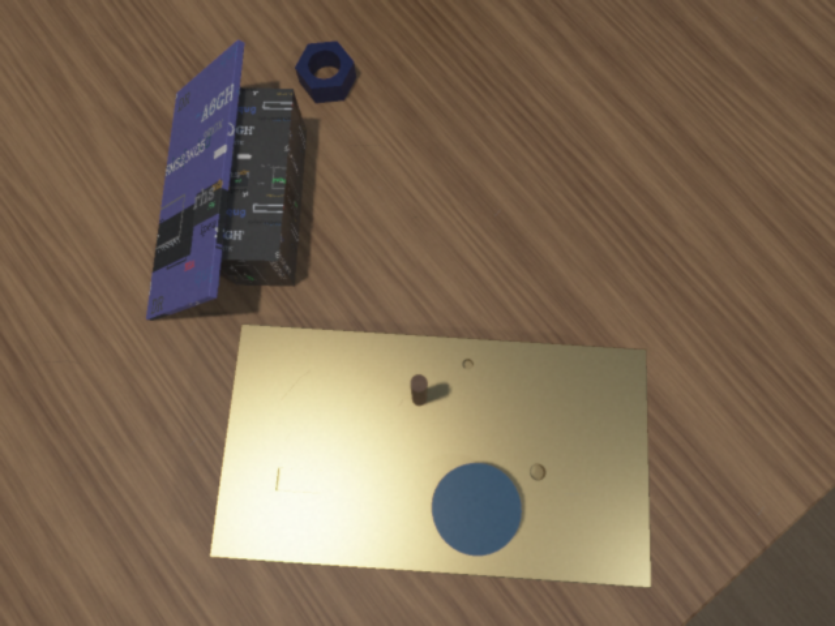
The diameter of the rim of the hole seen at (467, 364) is 0.2 inches.
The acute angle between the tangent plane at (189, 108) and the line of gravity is 45 deg.
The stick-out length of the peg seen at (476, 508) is 0.7 inches.
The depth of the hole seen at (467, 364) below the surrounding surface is 0.2 inches.
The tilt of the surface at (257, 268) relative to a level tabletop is 90 deg.
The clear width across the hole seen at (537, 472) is 0.3 inches.
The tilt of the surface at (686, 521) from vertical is 90 deg.
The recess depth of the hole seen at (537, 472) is 0.3 inches.
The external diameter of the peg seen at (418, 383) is 0.3 inches.
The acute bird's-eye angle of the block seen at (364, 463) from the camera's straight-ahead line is 85 deg.
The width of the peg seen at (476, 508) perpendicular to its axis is 1.5 inches.
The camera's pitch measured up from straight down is 15 deg.
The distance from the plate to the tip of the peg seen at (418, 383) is 1.9 inches.
